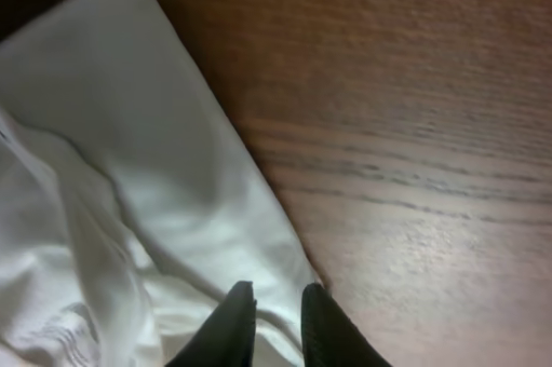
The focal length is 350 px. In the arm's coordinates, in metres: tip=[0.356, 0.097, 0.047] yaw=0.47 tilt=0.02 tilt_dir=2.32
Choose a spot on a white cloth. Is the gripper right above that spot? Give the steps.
White cloth: pixel (96, 194)
Spot straight below the gripper: (277, 204)
Offset right in the picture ~ -0.072 m
Offset up in the picture ~ 0.006 m
Picture right, in the arm's axes = (cos(yaw), sin(yaw)) = (cos(0.47), sin(0.47)) = (0.892, 0.453)
Picture up, in the arm's axes = (-sin(yaw), cos(yaw)) = (-0.453, 0.892)
Move = offset right * picture right + offset up * picture up = -0.072 * (0.892, 0.453) + 0.006 * (-0.453, 0.892) = (-0.067, -0.027) m
Target = tip + move = (0.356, 0.097) + (-0.067, -0.027) = (0.289, 0.070) m
Distance to move = sqrt((-0.067)**2 + (-0.027)**2) = 0.072 m
Lined up (within 0.02 m)? 0.072 >= 0.02, so no
